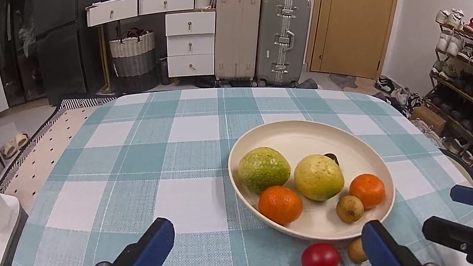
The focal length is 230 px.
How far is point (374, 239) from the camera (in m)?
0.092
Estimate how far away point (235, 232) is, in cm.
24.3
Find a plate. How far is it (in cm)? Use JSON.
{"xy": [296, 139], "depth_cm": 37.7}
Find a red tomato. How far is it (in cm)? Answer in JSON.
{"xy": [321, 258], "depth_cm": 19.4}
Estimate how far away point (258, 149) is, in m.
0.268
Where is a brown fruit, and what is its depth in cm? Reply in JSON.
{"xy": [350, 209], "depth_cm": 24.5}
